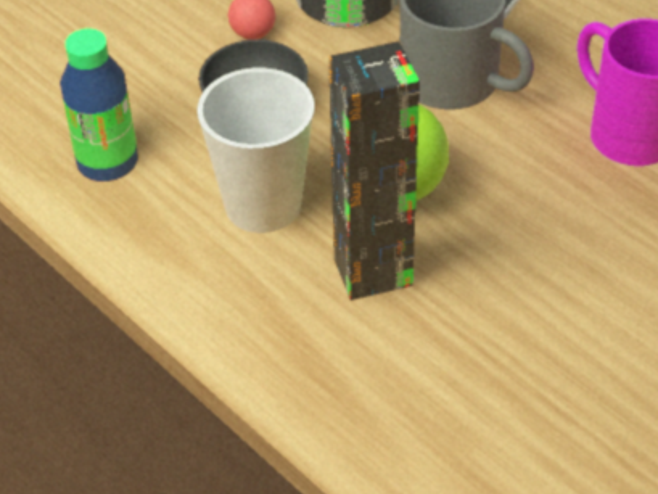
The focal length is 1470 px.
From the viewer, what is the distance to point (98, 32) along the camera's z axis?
3.461ft

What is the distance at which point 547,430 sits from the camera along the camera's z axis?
96.4cm

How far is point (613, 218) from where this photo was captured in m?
1.087

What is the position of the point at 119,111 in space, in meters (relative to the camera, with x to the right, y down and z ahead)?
(-0.154, -0.100, 1.080)

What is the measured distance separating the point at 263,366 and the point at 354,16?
355mm

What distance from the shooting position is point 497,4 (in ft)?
3.772

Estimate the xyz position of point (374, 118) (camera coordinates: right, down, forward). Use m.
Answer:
(0.028, -0.080, 0.912)

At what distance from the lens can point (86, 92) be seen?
1057 millimetres

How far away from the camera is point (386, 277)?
1.031 m

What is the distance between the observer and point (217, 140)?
3.307 ft

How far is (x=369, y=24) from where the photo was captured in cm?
123.9

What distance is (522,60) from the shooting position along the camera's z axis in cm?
111.8

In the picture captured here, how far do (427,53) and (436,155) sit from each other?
0.109m

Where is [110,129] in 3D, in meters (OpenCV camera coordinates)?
(-0.162, -0.087, 1.084)
